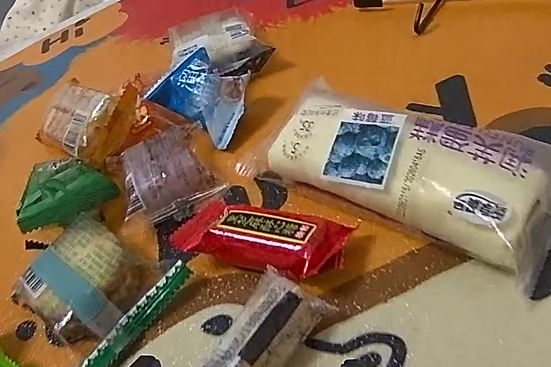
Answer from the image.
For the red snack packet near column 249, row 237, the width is 2.4 centimeters.
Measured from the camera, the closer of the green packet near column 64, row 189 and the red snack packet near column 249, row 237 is the red snack packet.
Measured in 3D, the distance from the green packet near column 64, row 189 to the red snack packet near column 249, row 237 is 10.3 centimeters.
